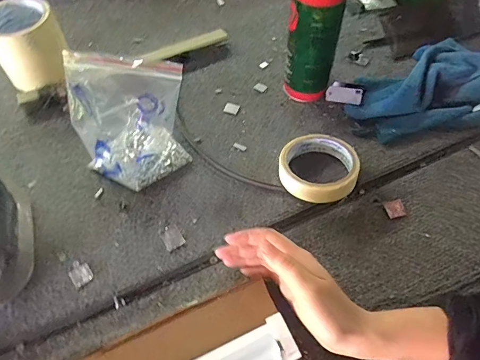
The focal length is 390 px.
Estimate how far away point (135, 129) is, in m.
0.402
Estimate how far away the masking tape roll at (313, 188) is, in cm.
46.5
